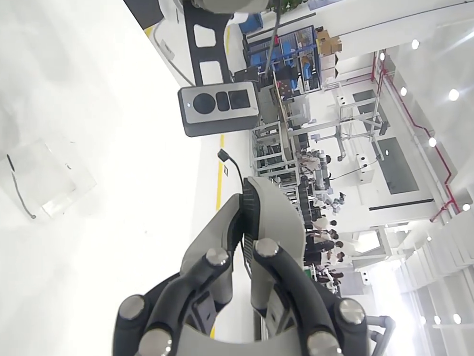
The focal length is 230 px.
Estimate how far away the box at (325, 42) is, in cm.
482.0
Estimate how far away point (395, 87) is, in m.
6.11
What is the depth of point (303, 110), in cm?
487.5
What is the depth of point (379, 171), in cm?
617.9
